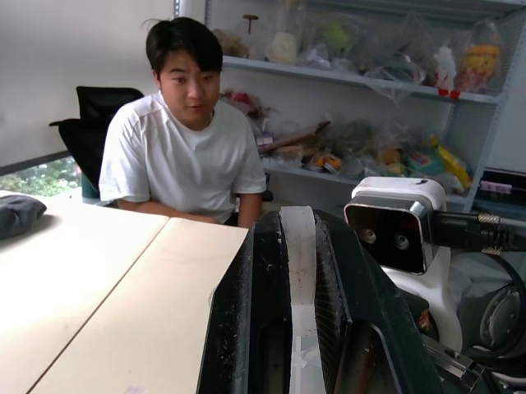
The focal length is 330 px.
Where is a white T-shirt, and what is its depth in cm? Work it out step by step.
Position in the image: (174, 166)
Edges: (106, 140), (262, 169)
Size in pixels = sqrt((262 - 106)^2 + (169 - 140)^2) = 159 px
Physical size: about 48.0 cm
Depth = focal length * physical size / size in pixels = 330 * 48.0 / 159 = 99.6 cm
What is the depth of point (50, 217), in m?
0.601
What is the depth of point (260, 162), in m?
1.093
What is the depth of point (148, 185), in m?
0.948
